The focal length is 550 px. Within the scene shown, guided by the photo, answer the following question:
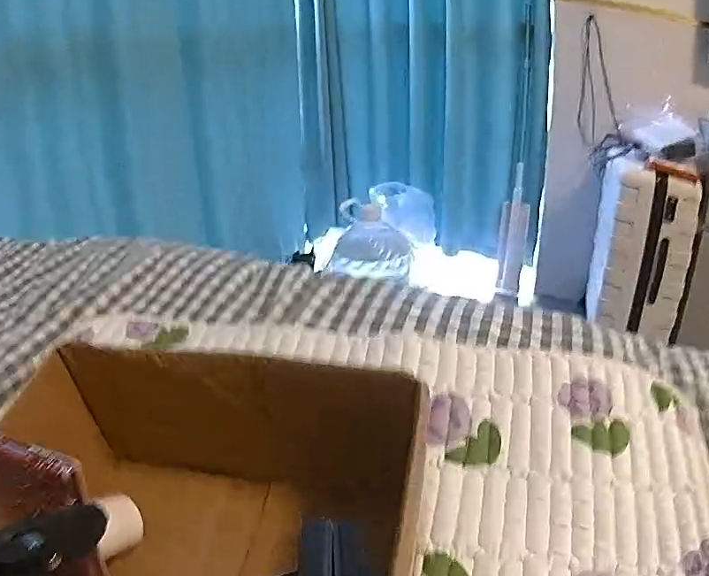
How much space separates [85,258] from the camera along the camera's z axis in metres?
0.589

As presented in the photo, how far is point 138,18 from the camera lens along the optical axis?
3.947ft

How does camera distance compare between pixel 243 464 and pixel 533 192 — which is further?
pixel 533 192

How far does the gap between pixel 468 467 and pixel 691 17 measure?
1864mm

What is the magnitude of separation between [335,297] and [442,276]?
165.3 cm

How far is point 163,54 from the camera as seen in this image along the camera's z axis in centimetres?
131.7

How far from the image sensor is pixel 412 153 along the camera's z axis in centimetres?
209.5

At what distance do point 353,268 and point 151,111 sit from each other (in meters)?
0.696

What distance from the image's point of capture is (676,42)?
1.483 m

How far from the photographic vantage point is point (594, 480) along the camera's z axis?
308 mm

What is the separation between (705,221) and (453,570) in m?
1.489

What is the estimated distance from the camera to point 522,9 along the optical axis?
1.741 meters

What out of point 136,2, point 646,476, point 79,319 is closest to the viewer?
point 646,476

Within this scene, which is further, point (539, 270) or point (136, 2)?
point (539, 270)

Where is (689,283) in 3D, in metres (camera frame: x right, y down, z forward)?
(1.010, -0.059, 1.429)

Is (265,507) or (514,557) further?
(265,507)

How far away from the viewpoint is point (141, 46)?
123.5 cm

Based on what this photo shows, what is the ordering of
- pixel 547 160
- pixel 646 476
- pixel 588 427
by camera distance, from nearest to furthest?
1. pixel 646 476
2. pixel 588 427
3. pixel 547 160

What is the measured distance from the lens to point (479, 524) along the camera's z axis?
294mm

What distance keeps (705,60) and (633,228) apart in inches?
28.83

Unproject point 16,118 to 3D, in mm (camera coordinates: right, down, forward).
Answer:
(-712, -404, 980)

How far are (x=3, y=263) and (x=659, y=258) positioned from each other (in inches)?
62.04

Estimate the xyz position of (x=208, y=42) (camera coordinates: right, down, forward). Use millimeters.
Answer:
(-417, -753, 1478)
